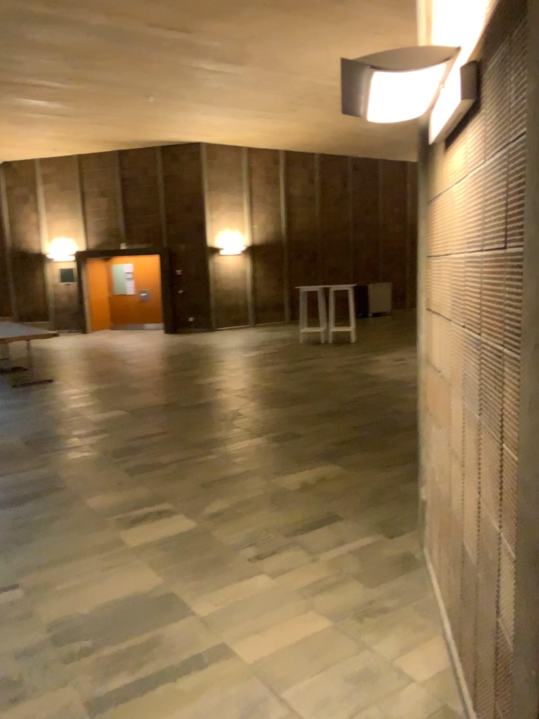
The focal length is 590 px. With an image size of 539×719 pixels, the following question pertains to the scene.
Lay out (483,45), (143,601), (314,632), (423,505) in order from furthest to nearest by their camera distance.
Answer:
(423,505), (143,601), (314,632), (483,45)

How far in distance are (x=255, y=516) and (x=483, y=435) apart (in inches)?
89.1

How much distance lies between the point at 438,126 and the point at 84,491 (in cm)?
338

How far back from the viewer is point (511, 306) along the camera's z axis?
1.39m

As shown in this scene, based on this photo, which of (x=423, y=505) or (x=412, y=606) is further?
(x=423, y=505)

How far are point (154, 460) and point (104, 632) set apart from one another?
2.30 metres

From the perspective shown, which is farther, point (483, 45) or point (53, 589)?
point (53, 589)

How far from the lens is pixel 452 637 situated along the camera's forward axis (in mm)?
2297

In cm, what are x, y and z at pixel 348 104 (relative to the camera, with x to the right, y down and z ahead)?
(27, -89, 208)

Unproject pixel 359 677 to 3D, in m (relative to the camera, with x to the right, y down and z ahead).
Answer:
(0.34, 1.21, 2.25)

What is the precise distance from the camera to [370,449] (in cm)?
493

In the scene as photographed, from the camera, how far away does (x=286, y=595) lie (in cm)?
282

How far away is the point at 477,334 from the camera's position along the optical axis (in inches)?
69.3

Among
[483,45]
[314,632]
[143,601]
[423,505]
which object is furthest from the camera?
[423,505]

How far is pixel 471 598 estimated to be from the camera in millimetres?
1889

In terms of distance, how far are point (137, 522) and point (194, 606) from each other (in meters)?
1.07

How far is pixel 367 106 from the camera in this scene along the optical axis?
2.08 meters

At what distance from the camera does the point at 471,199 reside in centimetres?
181

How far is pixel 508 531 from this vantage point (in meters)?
1.39

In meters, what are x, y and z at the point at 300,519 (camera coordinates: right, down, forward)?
(0.18, 1.00, 3.66)

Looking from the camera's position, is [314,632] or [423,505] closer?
[314,632]

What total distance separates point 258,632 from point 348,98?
7.08 ft

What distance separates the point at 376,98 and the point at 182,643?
7.40 ft
